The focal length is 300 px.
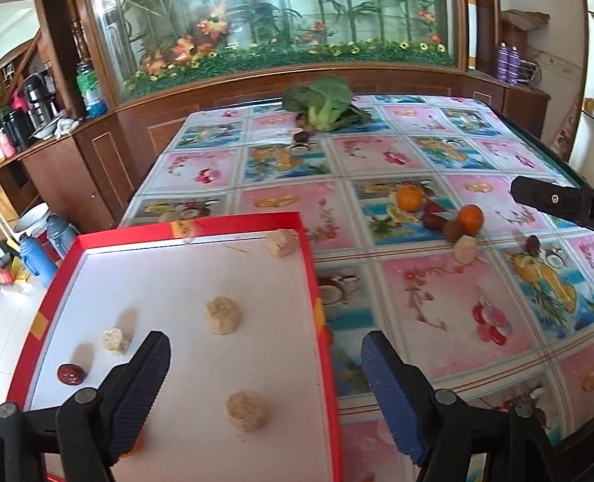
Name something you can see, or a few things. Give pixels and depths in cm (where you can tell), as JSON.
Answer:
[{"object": "red-rimmed white tray", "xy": [314, 307], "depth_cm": 22.1}, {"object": "dark red fruit", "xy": [71, 374], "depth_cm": 16.5}, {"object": "leafy green vegetable", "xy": [319, 104], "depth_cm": 48.2}, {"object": "orange", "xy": [135, 442]}]

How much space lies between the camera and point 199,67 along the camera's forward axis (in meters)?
1.144

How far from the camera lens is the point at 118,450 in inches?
2.09

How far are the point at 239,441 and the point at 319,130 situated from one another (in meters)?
0.481

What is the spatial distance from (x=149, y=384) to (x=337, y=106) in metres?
0.511

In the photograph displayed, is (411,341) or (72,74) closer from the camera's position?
(411,341)

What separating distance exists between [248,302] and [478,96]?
1605 millimetres

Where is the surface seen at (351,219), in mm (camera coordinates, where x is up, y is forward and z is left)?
(24, 327, -60)

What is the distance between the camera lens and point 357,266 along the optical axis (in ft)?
0.902

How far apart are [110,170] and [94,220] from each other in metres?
0.304

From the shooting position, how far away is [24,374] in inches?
6.14

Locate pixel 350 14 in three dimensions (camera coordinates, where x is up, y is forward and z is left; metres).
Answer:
(1.048, 1.092, -0.277)

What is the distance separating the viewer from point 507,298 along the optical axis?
0.228 m

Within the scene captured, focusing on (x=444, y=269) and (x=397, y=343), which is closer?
(x=397, y=343)

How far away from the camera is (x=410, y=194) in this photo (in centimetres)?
31.6

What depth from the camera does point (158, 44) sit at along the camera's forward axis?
1.045 metres

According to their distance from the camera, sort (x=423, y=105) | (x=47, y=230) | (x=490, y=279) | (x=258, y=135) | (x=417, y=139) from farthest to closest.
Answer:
(x=47, y=230) → (x=423, y=105) → (x=258, y=135) → (x=417, y=139) → (x=490, y=279)

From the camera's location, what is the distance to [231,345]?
0.212m
